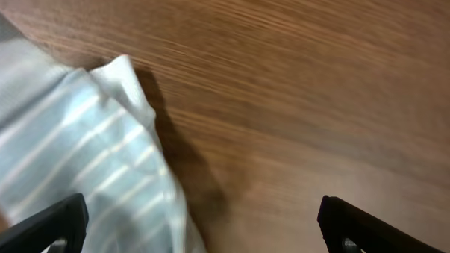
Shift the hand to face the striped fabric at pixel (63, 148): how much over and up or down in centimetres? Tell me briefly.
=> I'd say 6.5 cm to the left and 1.4 cm up.
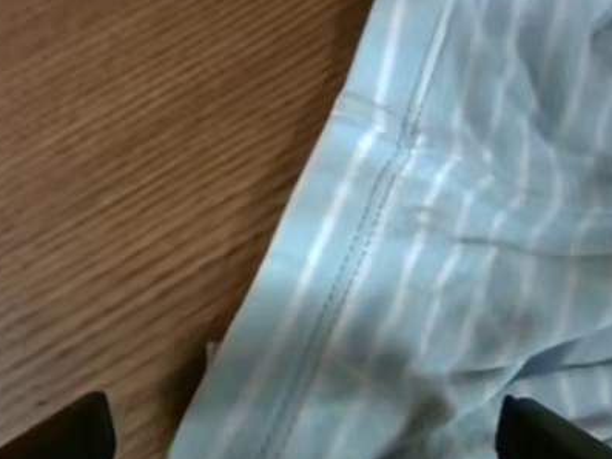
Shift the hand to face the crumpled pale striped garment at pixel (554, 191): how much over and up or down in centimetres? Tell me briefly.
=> I'd say 6.6 cm to the right and 2.4 cm up.
